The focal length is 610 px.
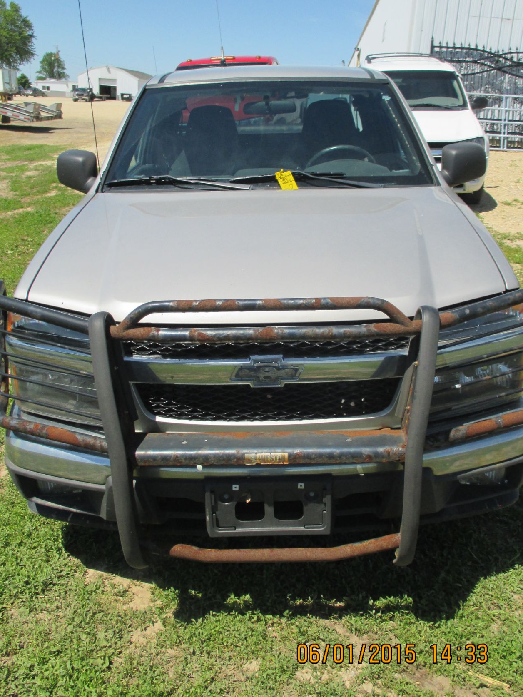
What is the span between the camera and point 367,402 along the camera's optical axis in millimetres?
2121

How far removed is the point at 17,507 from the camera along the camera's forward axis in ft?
10.0

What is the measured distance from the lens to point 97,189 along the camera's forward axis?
3.12 metres

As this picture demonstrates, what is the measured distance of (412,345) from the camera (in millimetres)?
1956

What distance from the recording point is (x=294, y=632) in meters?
2.36

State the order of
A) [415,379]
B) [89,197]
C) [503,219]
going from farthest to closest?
[503,219], [89,197], [415,379]

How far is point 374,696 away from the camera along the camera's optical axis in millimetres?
2103

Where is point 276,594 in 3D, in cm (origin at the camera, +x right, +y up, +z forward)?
(6, -100, 253)

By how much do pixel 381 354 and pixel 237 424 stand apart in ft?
1.77

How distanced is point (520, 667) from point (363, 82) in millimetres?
3020

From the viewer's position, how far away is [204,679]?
218cm

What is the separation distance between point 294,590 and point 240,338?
1.24 m

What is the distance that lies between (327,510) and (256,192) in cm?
153

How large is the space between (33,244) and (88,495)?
608cm

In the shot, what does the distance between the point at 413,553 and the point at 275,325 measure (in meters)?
0.92

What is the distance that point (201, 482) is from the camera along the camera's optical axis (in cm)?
208

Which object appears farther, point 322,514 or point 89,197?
point 89,197

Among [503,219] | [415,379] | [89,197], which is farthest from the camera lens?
[503,219]

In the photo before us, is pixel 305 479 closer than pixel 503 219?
Yes

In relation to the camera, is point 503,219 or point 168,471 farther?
point 503,219

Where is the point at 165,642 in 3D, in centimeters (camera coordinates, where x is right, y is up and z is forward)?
(-35, -109, 233)

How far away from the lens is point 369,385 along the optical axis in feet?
6.93

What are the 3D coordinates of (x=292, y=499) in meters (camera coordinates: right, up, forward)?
(0.10, -0.51, 2.09)
